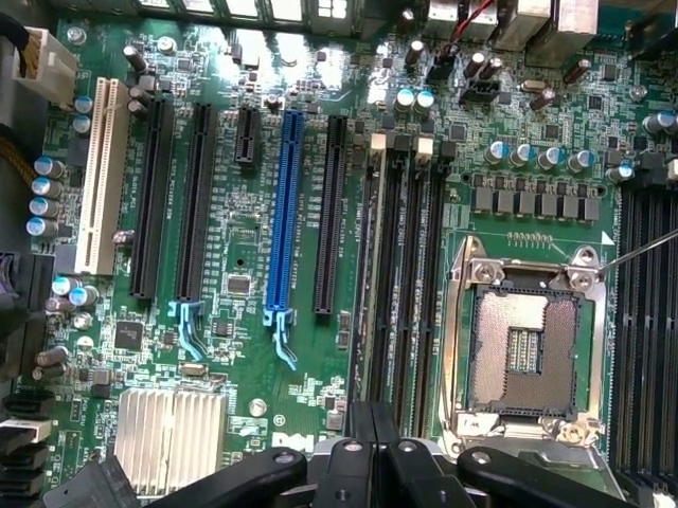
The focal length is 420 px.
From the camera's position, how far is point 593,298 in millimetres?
197

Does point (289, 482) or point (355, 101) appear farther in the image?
point (355, 101)

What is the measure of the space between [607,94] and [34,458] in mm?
315

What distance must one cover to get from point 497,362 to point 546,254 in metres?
0.057

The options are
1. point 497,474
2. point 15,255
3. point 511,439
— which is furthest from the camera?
point 511,439

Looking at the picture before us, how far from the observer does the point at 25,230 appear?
18.9cm

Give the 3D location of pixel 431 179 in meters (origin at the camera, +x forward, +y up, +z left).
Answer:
(0.195, 0.037, -0.044)

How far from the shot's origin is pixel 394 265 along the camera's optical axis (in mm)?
195

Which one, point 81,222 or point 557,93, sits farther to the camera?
point 557,93

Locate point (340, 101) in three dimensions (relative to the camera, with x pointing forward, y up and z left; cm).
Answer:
(19.9, 7.6, -0.1)

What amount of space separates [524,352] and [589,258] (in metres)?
0.056

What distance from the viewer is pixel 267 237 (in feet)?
0.640

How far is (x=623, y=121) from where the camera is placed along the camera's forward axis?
20.3 centimetres

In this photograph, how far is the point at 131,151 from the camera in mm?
194

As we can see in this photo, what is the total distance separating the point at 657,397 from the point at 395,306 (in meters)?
0.132

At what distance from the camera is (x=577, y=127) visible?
0.202 meters

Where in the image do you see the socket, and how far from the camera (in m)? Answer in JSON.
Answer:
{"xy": [525, 349], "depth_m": 0.195}

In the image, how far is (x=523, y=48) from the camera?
0.654ft
